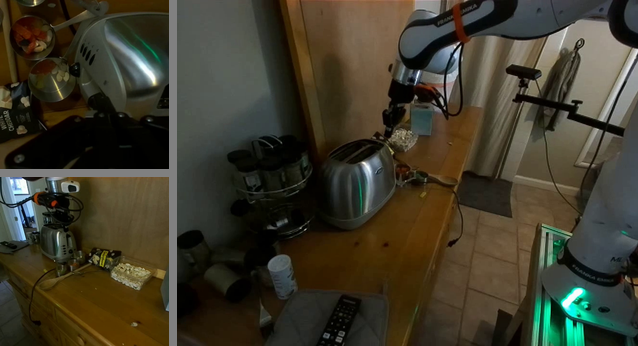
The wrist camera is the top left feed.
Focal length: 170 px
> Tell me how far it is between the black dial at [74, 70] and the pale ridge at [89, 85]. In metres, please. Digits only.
0.036
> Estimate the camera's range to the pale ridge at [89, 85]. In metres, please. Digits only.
0.257
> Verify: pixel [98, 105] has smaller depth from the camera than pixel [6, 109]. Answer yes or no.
Yes
